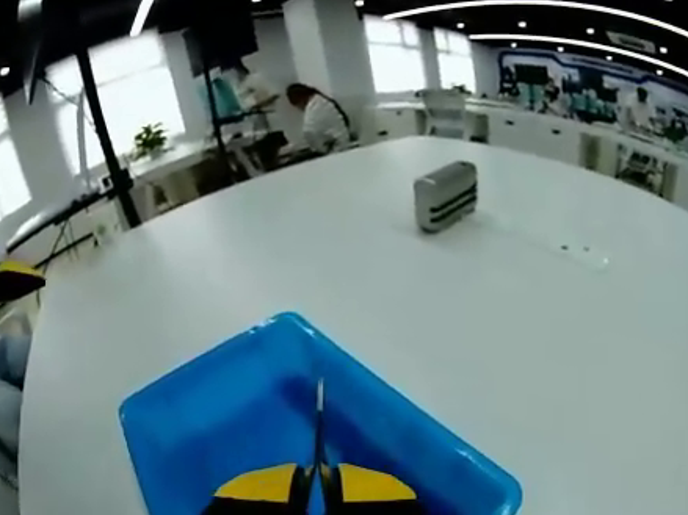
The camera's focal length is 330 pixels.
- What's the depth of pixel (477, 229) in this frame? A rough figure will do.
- Depth: 39 centimeters.
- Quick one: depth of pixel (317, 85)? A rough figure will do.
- Its depth is about 359 centimeters.
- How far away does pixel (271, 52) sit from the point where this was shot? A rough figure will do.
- Pixel (271, 52) sits about 386 centimeters away.
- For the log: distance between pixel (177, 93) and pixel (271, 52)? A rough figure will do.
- roughly 137 centimeters
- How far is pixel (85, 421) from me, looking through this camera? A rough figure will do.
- About 18 centimeters from the camera.
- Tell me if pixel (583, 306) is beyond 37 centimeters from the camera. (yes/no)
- No.
